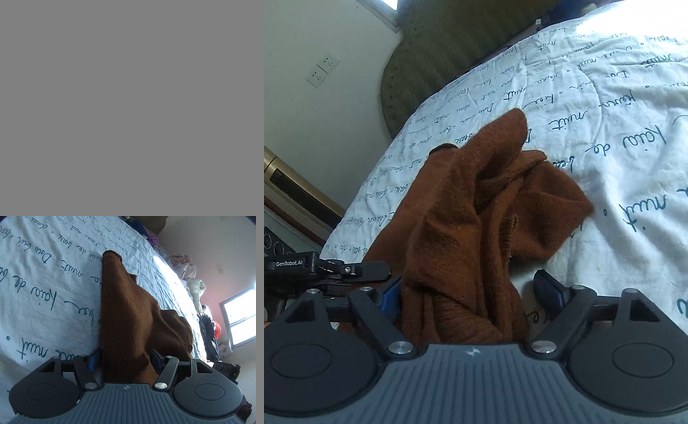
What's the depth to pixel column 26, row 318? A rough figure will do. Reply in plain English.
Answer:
In camera coordinates, pixel column 26, row 318 has a depth of 10cm.
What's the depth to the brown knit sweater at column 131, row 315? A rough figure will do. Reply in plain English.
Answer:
In camera coordinates, the brown knit sweater at column 131, row 315 has a depth of 16cm.
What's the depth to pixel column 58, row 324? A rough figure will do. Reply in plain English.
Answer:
In camera coordinates, pixel column 58, row 324 has a depth of 13cm.
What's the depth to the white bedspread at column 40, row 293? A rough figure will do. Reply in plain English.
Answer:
In camera coordinates, the white bedspread at column 40, row 293 has a depth of 12cm.
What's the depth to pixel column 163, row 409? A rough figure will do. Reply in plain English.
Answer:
In camera coordinates, pixel column 163, row 409 has a depth of 4cm.
